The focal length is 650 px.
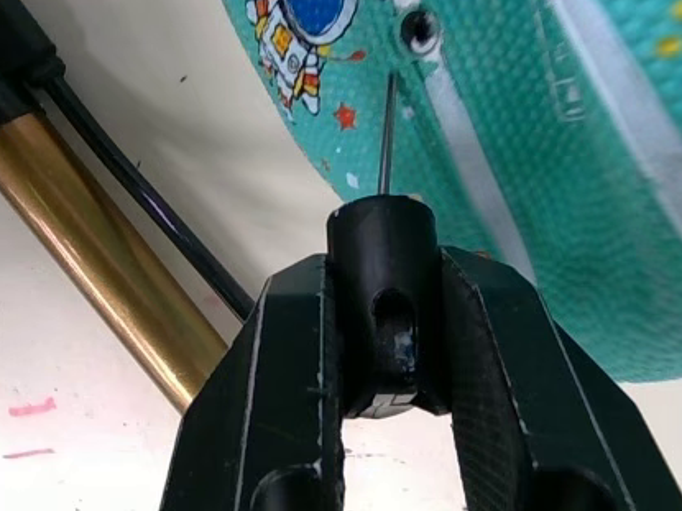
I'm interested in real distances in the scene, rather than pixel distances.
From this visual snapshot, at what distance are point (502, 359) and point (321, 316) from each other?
22mm

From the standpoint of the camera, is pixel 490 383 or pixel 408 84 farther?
pixel 408 84

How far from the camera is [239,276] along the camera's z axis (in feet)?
0.786

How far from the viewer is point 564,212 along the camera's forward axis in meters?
0.105

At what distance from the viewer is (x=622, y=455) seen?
0.211ft

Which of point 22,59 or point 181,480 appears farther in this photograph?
point 22,59

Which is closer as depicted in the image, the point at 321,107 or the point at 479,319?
the point at 479,319

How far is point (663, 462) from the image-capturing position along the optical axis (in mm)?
65

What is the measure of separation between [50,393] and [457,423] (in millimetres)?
218

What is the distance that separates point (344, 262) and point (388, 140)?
3.6cm

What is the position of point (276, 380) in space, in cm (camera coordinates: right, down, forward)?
(-0.7, 1.3, 7.0)

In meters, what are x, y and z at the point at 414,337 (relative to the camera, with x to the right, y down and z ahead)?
(0.010, 0.011, 0.088)

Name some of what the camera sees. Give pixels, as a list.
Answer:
- thin metal needle (387, 135)

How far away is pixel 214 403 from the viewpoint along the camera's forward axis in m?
0.069

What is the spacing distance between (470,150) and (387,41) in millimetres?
25

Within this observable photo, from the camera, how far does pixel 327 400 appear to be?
0.068 metres

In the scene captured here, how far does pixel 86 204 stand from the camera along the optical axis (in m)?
0.212

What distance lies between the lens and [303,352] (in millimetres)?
73
